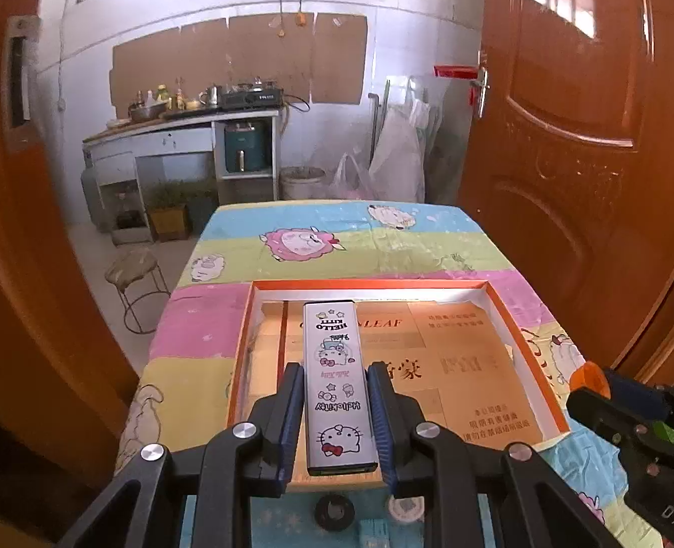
farther of point [420, 545] and point [253, 177] = point [253, 177]
measured distance point [420, 545] to point [555, 312] = 69 centimetres
point [555, 312] distance from viewpoint = 63 centimetres
point [99, 205] depth estimate = 162 centimetres
sensor-to-point [444, 214] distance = 63 centimetres
point [326, 109] depth from viewpoint = 183 centimetres
point [419, 44] distance from viewpoint = 161 centimetres
